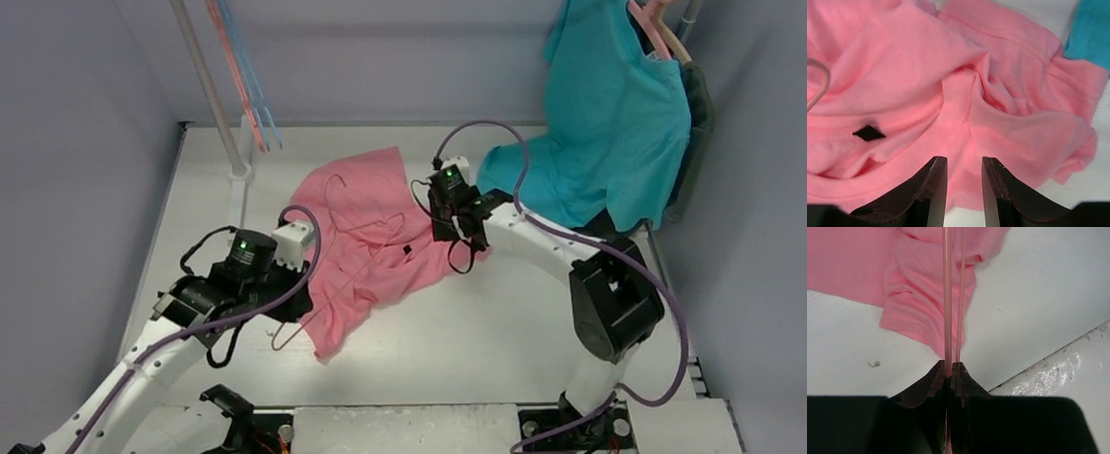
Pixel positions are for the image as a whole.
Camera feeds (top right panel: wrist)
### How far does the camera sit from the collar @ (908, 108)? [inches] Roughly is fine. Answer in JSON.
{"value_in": 8}

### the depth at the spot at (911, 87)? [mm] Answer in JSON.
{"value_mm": 187}

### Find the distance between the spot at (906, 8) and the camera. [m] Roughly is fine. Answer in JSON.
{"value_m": 0.19}

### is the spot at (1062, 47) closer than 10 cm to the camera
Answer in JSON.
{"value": false}

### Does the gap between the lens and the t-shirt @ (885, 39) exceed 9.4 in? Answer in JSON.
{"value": false}

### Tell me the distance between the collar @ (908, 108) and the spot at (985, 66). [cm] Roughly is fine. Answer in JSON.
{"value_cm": 7}

